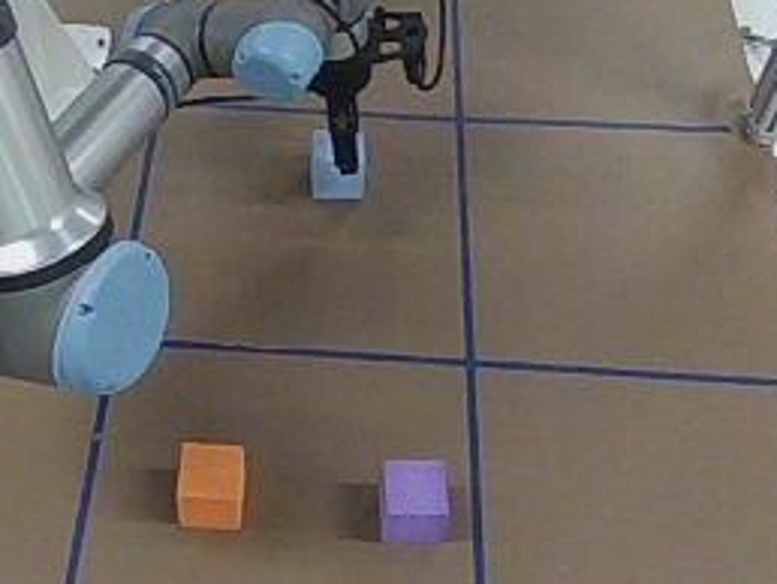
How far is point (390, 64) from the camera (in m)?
1.17
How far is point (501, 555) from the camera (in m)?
1.10
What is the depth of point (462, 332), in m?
1.26
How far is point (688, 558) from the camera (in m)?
1.10
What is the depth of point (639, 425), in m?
1.19
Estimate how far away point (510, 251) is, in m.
1.33
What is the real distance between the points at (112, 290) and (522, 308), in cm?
63.5
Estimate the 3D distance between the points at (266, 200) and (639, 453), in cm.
53.5
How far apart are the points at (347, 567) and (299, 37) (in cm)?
50.9
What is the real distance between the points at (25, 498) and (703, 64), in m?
1.08
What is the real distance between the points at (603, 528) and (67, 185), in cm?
65.5
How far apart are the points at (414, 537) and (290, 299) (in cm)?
33.2
